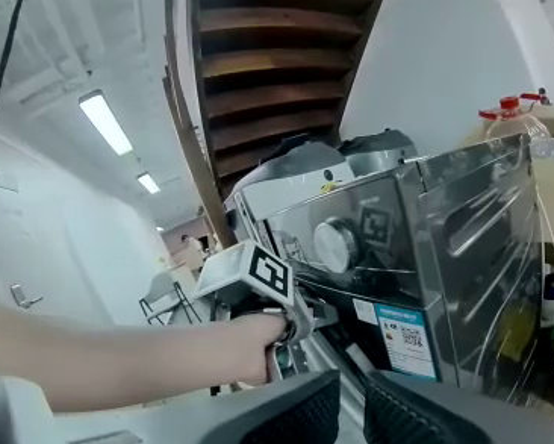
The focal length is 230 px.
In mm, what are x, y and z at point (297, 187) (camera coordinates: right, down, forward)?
(78, -139, 924)

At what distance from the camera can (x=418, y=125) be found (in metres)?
1.334

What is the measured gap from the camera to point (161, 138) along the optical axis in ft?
10.474

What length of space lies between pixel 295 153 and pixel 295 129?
1.057m

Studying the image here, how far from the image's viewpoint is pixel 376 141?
1276 millimetres

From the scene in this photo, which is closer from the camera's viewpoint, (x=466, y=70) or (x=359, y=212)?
(x=359, y=212)

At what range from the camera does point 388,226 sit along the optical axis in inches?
7.50

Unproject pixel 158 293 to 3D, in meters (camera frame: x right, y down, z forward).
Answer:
(-1.410, 0.763, 2.609)

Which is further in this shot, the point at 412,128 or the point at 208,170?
the point at 208,170

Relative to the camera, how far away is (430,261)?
0.175 metres

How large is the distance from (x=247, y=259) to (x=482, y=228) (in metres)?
0.282

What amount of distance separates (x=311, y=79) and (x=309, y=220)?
1788 millimetres

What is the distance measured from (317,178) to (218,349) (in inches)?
33.10

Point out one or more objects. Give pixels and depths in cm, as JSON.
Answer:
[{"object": "machine", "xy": [386, 259], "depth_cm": 20.3}]

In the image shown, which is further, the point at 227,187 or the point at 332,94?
the point at 227,187

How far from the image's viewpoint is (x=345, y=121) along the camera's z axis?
1943 millimetres

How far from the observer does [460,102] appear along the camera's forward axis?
103.1 centimetres

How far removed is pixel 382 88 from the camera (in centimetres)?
148.5
